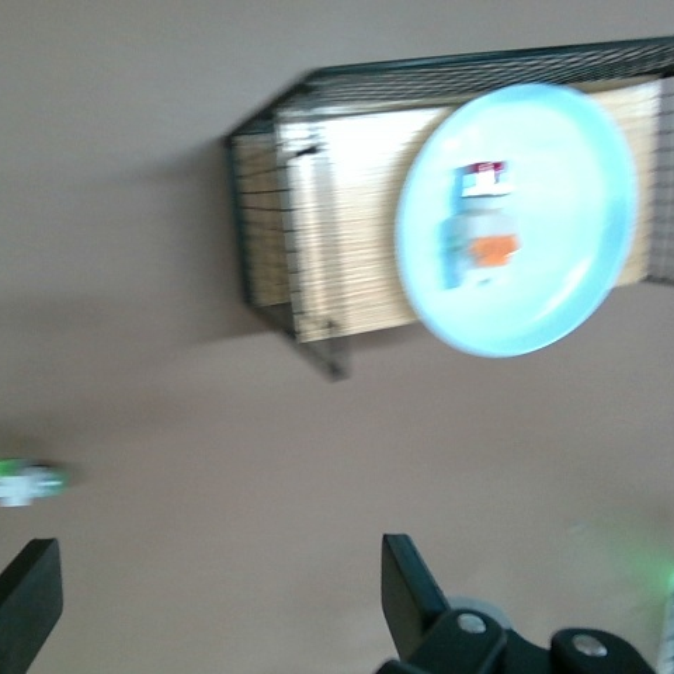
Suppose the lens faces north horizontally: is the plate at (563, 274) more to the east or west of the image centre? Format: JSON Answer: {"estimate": "east"}
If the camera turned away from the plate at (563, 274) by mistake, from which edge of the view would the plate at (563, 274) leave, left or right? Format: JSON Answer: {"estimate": "right"}
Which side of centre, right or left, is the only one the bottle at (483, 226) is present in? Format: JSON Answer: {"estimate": "right"}
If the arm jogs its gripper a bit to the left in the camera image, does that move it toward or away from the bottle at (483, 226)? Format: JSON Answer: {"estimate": "away from"}
